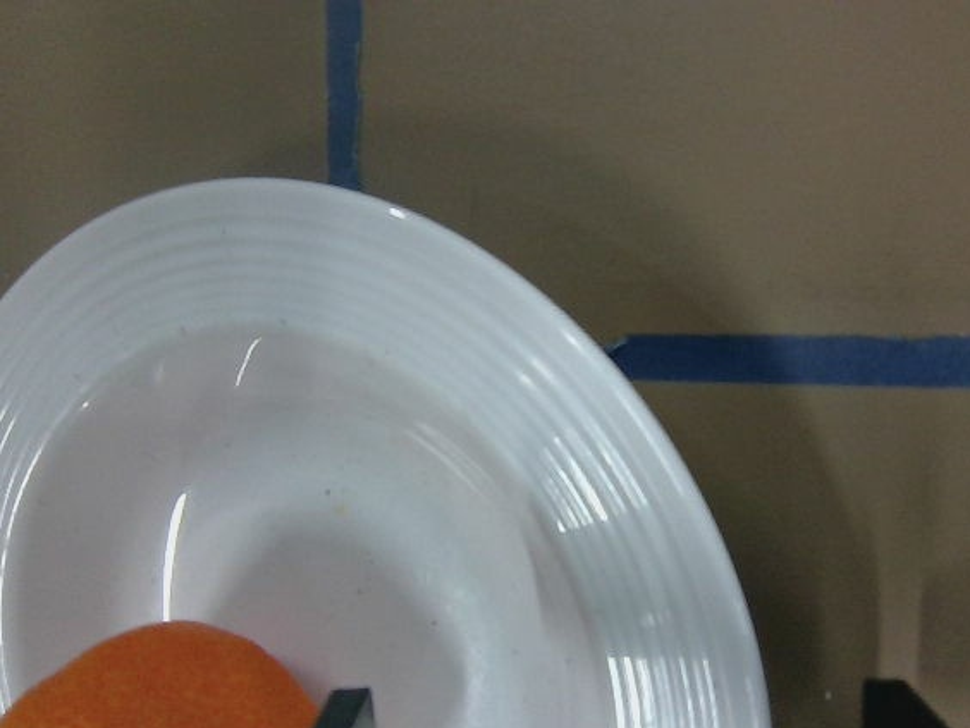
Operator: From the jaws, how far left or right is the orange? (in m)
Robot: 0.087 m to the left
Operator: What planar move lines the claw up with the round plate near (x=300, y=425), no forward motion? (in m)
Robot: 0.071 m to the left, 0.054 m up
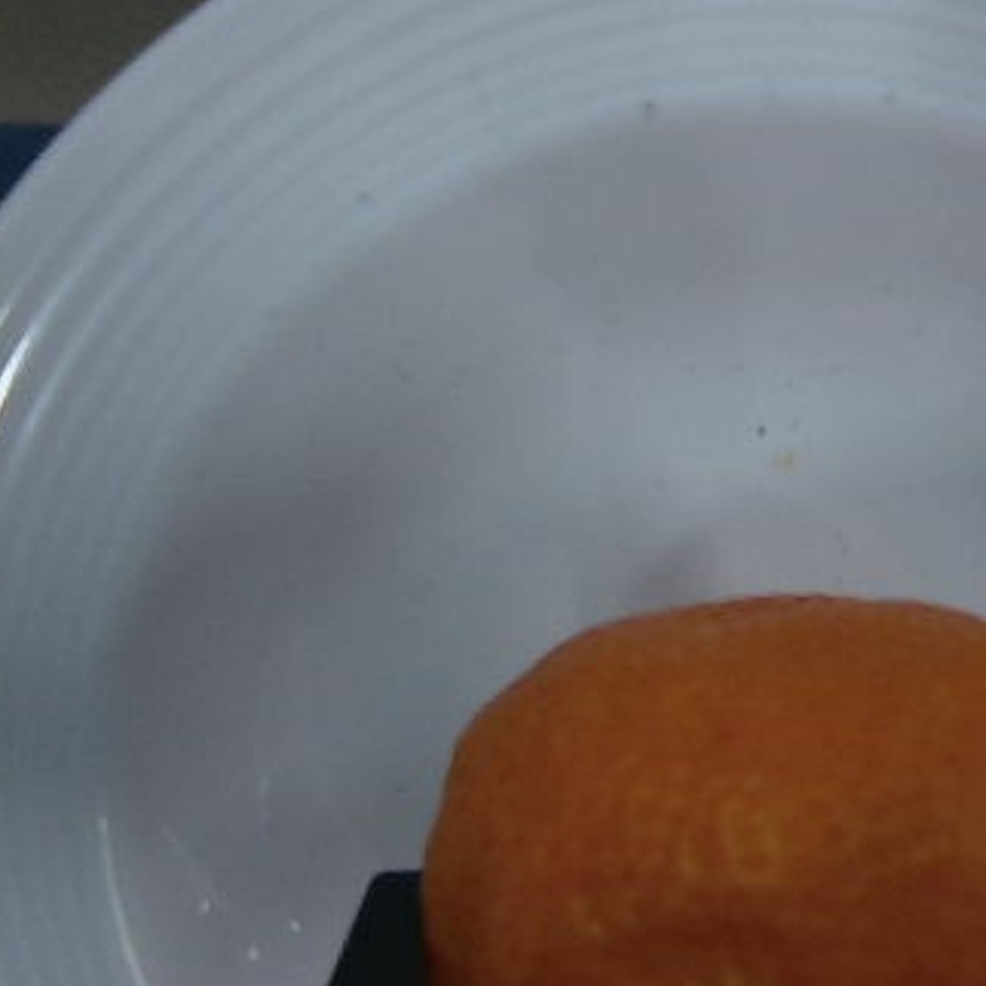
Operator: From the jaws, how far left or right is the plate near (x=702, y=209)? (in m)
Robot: 0.006 m to the left
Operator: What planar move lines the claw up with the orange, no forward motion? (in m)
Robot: 0.000 m to the right, 0.015 m up
